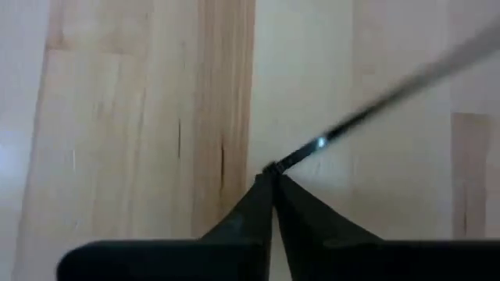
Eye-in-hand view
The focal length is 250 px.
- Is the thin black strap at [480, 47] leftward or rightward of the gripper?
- I'd say right.
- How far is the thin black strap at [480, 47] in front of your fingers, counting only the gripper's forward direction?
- It's 0.006 meters.
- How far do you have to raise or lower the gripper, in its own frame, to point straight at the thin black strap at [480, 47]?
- Go 0.057 meters up.
